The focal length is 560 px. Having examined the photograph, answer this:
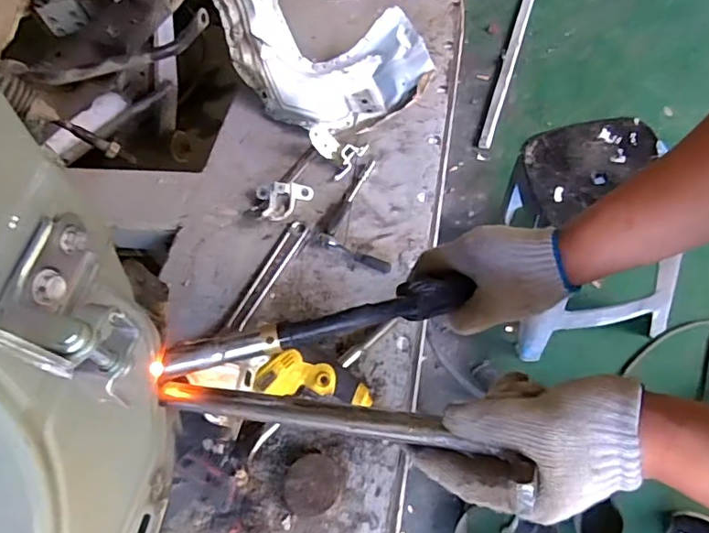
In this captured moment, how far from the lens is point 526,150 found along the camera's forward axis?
1.119 metres

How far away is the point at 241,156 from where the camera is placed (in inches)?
46.18

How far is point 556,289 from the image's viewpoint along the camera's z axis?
468mm

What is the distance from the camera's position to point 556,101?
180.8 centimetres

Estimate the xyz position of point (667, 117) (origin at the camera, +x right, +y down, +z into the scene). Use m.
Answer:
(1.002, -0.475, 1.689)

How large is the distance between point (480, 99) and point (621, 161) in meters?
0.843

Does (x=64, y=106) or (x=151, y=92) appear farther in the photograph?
(x=151, y=92)

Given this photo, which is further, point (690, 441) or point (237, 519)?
point (237, 519)

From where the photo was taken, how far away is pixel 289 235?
1.040 meters

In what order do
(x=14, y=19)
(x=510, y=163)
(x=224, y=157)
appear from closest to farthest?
(x=14, y=19), (x=224, y=157), (x=510, y=163)

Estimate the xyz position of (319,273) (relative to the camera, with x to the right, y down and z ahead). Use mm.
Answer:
(-60, 10, 1002)

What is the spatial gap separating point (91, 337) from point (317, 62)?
43.74 inches

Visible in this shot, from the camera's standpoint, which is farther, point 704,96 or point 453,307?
point 704,96

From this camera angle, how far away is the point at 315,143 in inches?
43.77

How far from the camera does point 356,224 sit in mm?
1035

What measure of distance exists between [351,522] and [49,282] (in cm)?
61.1

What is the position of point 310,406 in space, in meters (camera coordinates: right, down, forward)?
(-0.032, 0.104, 0.429)

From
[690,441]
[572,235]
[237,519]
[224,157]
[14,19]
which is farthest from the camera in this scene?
[224,157]

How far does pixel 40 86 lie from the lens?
0.824m

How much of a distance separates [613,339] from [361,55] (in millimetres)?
894

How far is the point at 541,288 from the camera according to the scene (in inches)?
18.48

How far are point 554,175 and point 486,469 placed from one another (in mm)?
839

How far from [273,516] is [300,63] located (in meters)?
0.944
